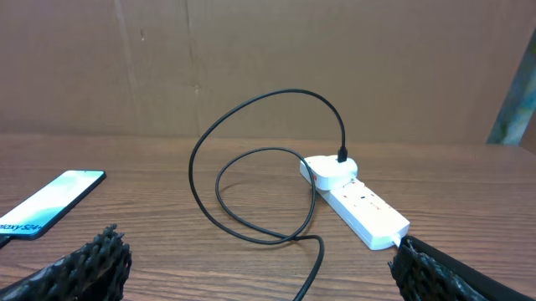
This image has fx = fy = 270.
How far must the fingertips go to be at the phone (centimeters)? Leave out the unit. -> 42.4
